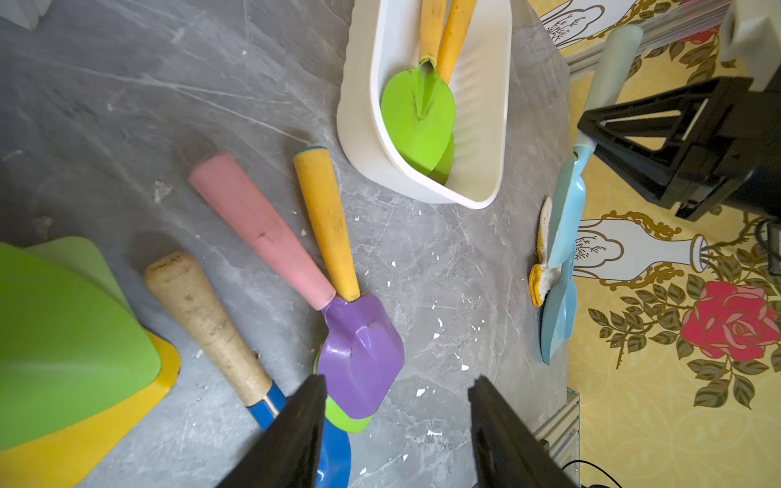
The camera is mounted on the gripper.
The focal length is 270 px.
gripper tip distance to the purple shovel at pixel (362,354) - 10.3 centimeters
pre-approach fingertip alignment for the pink handle at pixel (221,180) - Left: 9.0 centimeters / up: 4.8 centimeters
TCP delta to the yellow handle at pixel (313,161) - Left: 5.1 centimeters / up: 4.8 centimeters / forward: 11.9 centimeters
